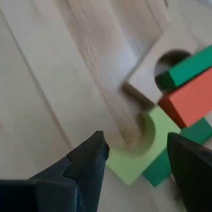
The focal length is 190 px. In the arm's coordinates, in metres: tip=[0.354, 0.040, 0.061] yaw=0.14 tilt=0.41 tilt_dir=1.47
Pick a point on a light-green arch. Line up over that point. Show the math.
Light-green arch: at (138, 154)
Going straight down, the gripper lands at: (124, 129)
Offset right in the picture ~ 0.009 m
Offset up in the picture ~ -0.017 m
Picture right, in the arm's axes = (cos(yaw), sin(yaw)) = (cos(0.14), sin(0.14)) = (0.990, 0.140)
Picture up, in the arm's axes = (-sin(yaw), cos(yaw)) = (-0.140, 0.990)
Move = offset right * picture right + offset up * picture up = 0.009 * (0.990, 0.140) + (-0.017) * (-0.140, 0.990) = (0.011, -0.016) m
Target = tip + move = (0.354, 0.040) + (0.011, -0.016) = (0.365, 0.024) m
Length of the move = sqrt(0.011**2 + (-0.016)**2) = 0.019 m
Lined up before moving (within 0.02 m)? 0.019 < 0.02, so yes
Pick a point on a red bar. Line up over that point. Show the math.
Red bar: at (199, 93)
Going straight down, the gripper lands at: (124, 129)
Offset right in the picture ~ 0.057 m
Offset up in the picture ~ 0.031 m
Picture right, in the arm's axes = (cos(yaw), sin(yaw)) = (cos(0.14), sin(0.14)) = (0.990, 0.140)
Picture up, in the arm's axes = (-sin(yaw), cos(yaw)) = (-0.140, 0.990)
Move = offset right * picture right + offset up * picture up = 0.057 * (0.990, 0.140) + 0.031 * (-0.140, 0.990) = (0.052, 0.039) m
Target = tip + move = (0.354, 0.040) + (0.052, 0.039) = (0.406, 0.079) m
Length of the move = sqrt(0.052**2 + 0.039**2) = 0.065 m
Lined up before moving (within 0.02 m)? 0.065 >= 0.02, so no
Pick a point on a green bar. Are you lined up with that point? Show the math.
Green bar: at (196, 62)
Going straight down, the gripper lands at: (124, 129)
Offset right in the picture ~ 0.054 m
Offset up in the picture ~ 0.057 m
Picture right, in the arm's axes = (cos(yaw), sin(yaw)) = (cos(0.14), sin(0.14)) = (0.990, 0.140)
Picture up, in the arm's axes = (-sin(yaw), cos(yaw)) = (-0.140, 0.990)
Move = offset right * picture right + offset up * picture up = 0.054 * (0.990, 0.140) + 0.057 * (-0.140, 0.990) = (0.045, 0.064) m
Target = tip + move = (0.354, 0.040) + (0.045, 0.064) = (0.399, 0.104) m
Length of the move = sqrt(0.045**2 + 0.064**2) = 0.078 m
Lined up (within 0.02 m)? 0.078 >= 0.02, so no
